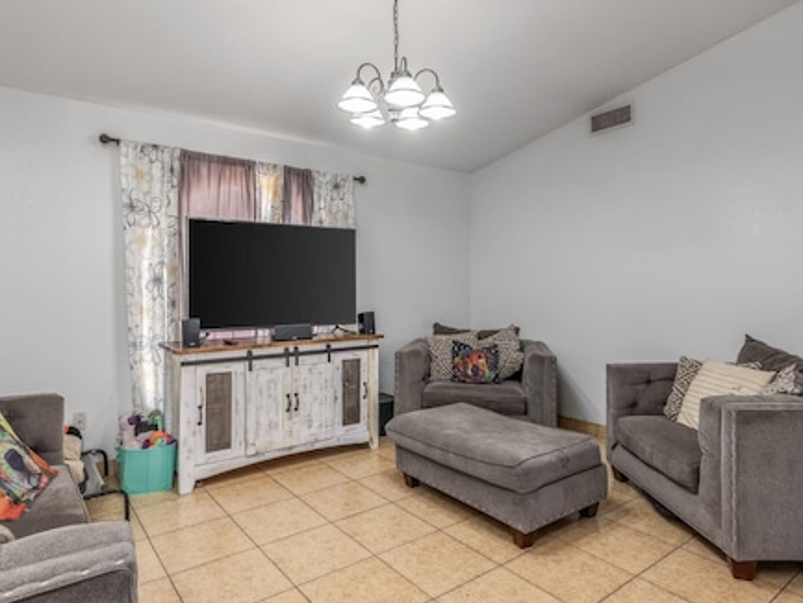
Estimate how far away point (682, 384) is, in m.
2.957
